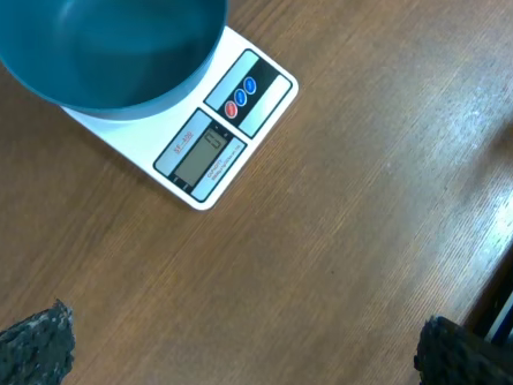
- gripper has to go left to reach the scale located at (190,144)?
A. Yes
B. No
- A. Yes
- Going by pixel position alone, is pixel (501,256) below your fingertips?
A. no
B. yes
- A. no
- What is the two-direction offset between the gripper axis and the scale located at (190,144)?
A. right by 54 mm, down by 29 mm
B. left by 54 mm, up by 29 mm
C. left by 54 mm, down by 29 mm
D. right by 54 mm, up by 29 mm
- C. left by 54 mm, down by 29 mm
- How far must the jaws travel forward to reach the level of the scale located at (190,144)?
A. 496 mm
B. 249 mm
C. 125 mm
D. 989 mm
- B. 249 mm
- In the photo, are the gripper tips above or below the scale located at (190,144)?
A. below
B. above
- A. below
